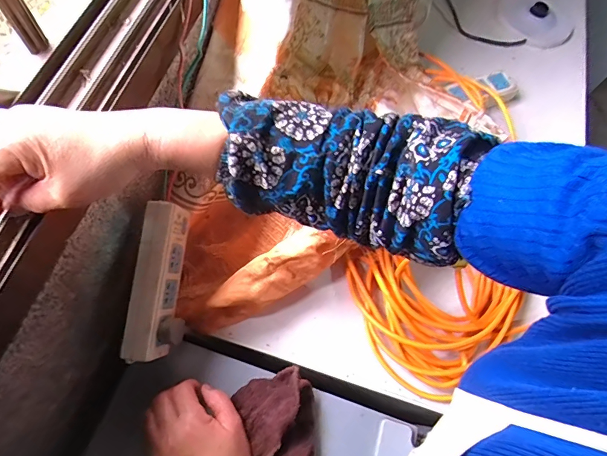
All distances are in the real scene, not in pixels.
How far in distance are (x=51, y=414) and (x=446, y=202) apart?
455mm

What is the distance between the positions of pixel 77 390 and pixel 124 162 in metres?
0.33

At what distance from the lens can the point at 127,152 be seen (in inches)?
11.12

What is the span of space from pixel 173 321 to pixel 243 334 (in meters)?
0.10

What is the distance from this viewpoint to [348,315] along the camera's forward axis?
0.53 meters

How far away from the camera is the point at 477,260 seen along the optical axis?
289mm

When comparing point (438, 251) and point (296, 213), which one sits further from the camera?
point (296, 213)

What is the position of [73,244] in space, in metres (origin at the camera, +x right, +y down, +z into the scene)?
(-0.219, 0.015, 0.374)

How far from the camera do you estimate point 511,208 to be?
0.25 m

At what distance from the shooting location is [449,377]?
49.3 centimetres

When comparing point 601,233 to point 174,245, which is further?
point 174,245

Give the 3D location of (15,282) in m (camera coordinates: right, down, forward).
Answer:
(-0.335, 0.063, 0.457)

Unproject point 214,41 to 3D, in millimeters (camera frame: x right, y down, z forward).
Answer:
(-120, -250, 527)

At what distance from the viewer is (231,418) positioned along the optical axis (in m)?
0.42

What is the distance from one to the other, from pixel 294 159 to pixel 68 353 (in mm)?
327

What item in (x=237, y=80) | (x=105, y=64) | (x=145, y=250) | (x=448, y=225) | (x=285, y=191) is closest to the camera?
(x=448, y=225)

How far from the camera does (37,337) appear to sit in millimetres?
358

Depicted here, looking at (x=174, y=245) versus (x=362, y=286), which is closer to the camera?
(x=174, y=245)

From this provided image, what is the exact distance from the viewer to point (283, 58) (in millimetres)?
611

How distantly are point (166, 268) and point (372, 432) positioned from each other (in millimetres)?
311

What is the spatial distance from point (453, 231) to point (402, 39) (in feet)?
1.74

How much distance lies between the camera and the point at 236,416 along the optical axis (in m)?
0.42

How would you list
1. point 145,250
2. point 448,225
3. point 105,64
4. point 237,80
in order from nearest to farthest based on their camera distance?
point 448,225 → point 105,64 → point 145,250 → point 237,80
